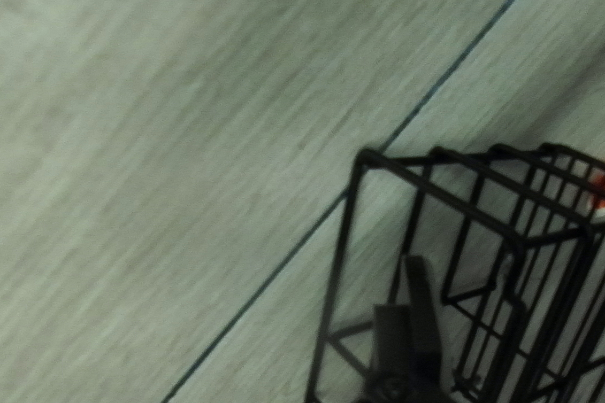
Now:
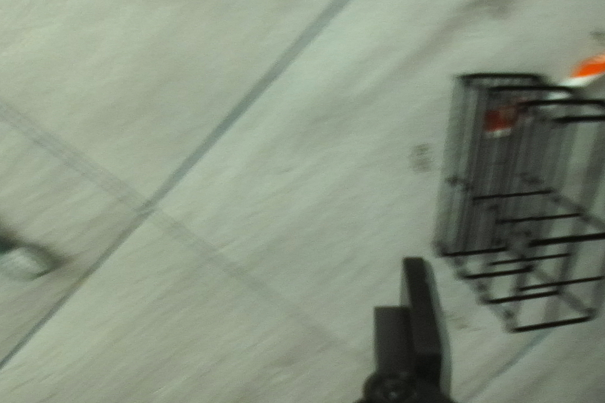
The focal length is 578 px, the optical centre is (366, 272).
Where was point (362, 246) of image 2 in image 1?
hidden
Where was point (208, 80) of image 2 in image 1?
[240, 219]
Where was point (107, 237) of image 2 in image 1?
out of view
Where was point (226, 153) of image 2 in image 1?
[259, 329]
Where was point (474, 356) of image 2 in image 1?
out of view
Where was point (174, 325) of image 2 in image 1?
out of view
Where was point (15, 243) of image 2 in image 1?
out of view
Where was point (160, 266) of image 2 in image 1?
out of view
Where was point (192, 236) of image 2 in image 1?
out of view
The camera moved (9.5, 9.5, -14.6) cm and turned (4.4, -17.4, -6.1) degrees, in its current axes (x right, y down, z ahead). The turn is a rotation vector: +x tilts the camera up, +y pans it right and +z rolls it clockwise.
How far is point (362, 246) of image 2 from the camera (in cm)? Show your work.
In image 1: hidden, so can't triangulate
Estimated depth ~ 37.8 cm
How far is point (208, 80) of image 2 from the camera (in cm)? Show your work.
In image 1: (240, 219)
Lens distortion: small
With the camera's turn undone = (240, 219) rotated by (-4.4, 17.4, 6.1) degrees = (421, 261)
Shift in x = 421 - 208 = 213 px
Pixels from centre = 421 - 366 = 55 px
Depth = (focal length * move right - pixels from centre * move ahead) / shift = (578 * 9.5 - 55 * (-14.6)) / 213 = (5491 - (-803)) / 213 = 6294 / 213 = 29.5 cm
